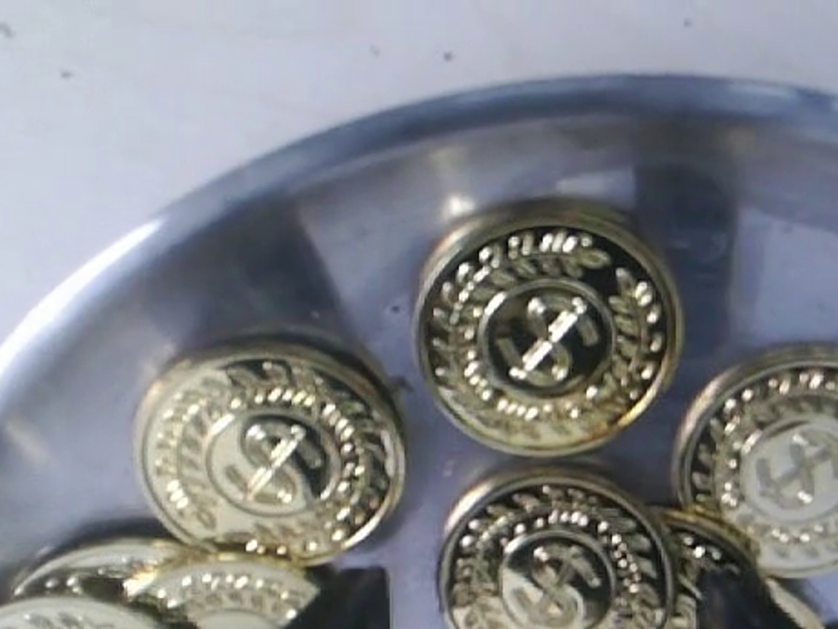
Is the gold coin @ (551, 314) too wide to go between the gripper's fingers at their full opening of 8 cm? Write 1 for yes and 0 for no.
0
The silver plate @ (809, 217) is the destination. Which way should the gold coin @ (551, 314) be pushed: left or right?
Right.
Using the silver plate @ (809, 217) as the origin, is the gold coin @ (551, 314) up or down along the image's vertical axis?
Down.
